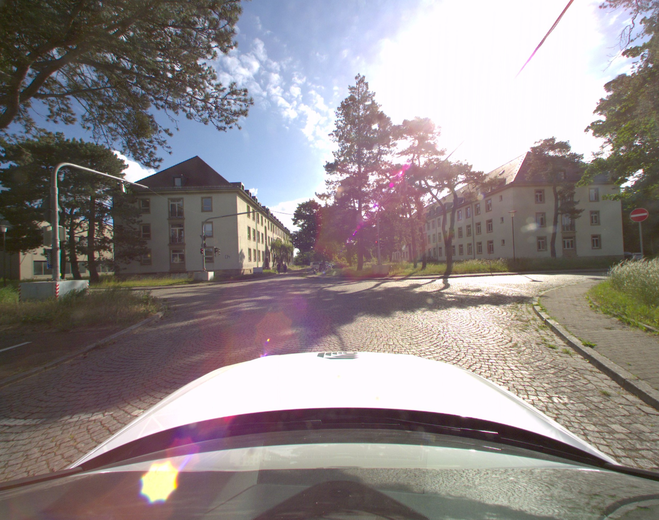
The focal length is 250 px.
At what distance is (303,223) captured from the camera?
1892 inches

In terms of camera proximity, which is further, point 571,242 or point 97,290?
point 571,242

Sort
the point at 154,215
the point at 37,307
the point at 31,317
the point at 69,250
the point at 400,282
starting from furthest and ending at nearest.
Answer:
1. the point at 154,215
2. the point at 69,250
3. the point at 400,282
4. the point at 37,307
5. the point at 31,317

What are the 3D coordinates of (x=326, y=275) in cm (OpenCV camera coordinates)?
(-81, 190, 2726)

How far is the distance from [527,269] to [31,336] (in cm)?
2954

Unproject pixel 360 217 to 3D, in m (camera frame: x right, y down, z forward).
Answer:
(3.35, -5.19, 31.70)

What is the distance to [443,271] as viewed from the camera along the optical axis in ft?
74.0

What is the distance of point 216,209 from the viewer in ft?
112

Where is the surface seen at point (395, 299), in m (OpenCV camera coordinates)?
(2.40, 1.58, 9.57)

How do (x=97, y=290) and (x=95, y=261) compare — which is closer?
(x=97, y=290)

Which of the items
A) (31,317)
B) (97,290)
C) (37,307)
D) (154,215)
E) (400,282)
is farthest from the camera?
(154,215)

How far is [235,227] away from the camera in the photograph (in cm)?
3420

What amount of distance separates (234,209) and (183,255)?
11.6m

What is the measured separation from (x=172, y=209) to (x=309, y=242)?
68.4 ft

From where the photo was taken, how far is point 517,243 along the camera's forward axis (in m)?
36.1

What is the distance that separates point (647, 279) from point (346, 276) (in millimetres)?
20106

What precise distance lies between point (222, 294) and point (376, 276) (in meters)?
13.9

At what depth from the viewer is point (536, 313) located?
6.88 m

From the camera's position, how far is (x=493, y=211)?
134 feet

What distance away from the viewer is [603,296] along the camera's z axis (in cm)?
673

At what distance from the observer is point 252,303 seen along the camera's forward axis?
988 centimetres

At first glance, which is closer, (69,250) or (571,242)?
(69,250)

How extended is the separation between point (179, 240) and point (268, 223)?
68.1 feet
